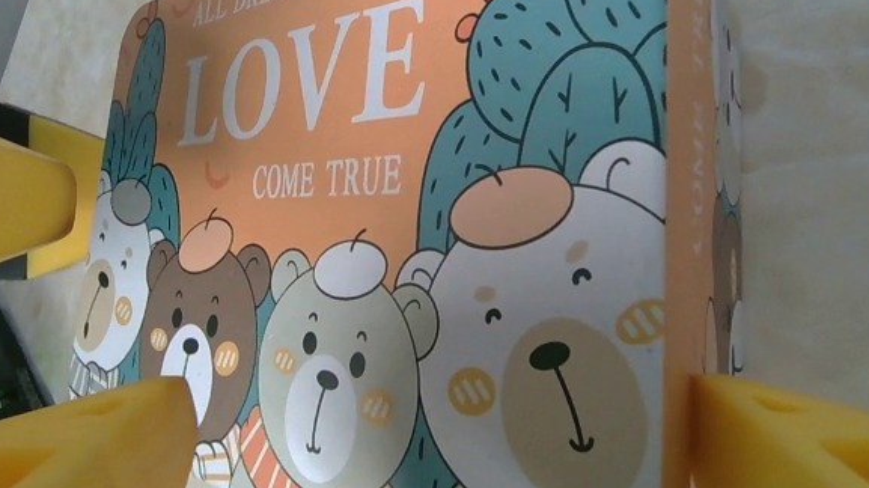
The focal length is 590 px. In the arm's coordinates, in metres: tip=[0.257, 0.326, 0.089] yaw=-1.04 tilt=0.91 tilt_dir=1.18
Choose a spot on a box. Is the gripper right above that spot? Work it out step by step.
Box: pixel (419, 199)
Going straight down, the gripper lands at: (445, 405)
Offset right in the image ≈ -0.004 m
Offset up in the image ≈ 0.034 m
Image right, in the arm's axes = (cos(yaw), sin(yaw)) = (cos(-1.04), sin(-1.04)) = (0.506, -0.862)
Image up, in the arm's axes = (-sin(yaw), cos(yaw)) = (0.862, 0.506)
Move = offset right × image right + offset up × image up = -0.004 × (0.506, -0.862) + 0.034 × (0.862, 0.506) = (0.027, 0.021) m
Target = tip + move = (0.257, 0.326) + (0.027, 0.021) = (0.284, 0.347) m
Distance to move = √(0.027² + 0.021²) = 0.034 m
Lined up (within 0.02 m)? 0.034 ≥ 0.02, so no
